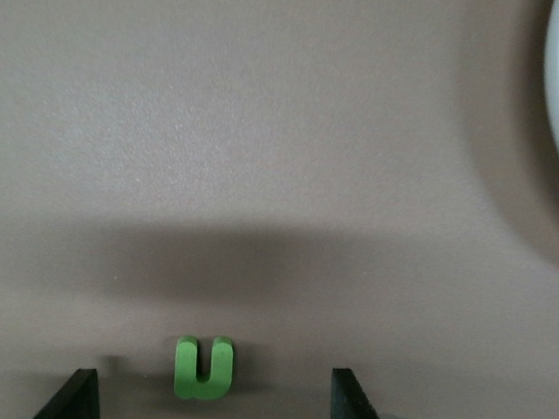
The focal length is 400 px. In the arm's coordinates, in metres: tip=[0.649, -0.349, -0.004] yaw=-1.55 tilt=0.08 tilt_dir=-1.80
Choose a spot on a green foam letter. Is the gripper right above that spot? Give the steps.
Green foam letter: at (211, 385)
Where the gripper would land: (215, 375)
Offset right in the image ≈ -0.002 m
Offset up in the image ≈ -0.003 m
Image right, in the arm's axes = (cos(yaw), sin(yaw)) = (cos(-1.55), sin(-1.55)) = (0.021, -1.000)
Image up, in the arm's axes = (-sin(yaw), cos(yaw)) = (1.000, 0.021)
Move = offset right * image right + offset up * image up = -0.002 * (0.021, -1.000) + (-0.003) * (1.000, 0.021) = (-0.003, 0.002) m
Goal = tip + move = (0.649, -0.349) + (-0.003, 0.002) = (0.646, -0.347) m
Distance to move = sqrt((-0.003)^2 + 0.002^2) = 0.004 m
Lined up (within 0.02 m)? 0.004 < 0.02, so yes
